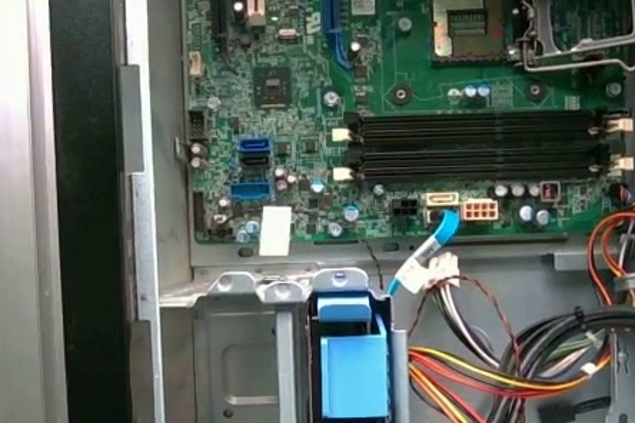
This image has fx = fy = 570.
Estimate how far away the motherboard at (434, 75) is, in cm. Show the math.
Actual span ≈ 24.4 cm
Edges: (186, 79), (623, 73)
Apparent span = √((623 - 186)² + (79 - 73)²) = 437 px
Distance = focal length · actual span / apparent span = 570 · 24.4 / 437 = 31.8 cm
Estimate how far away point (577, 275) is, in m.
0.331
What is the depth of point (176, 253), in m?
0.292
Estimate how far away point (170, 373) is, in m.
0.278
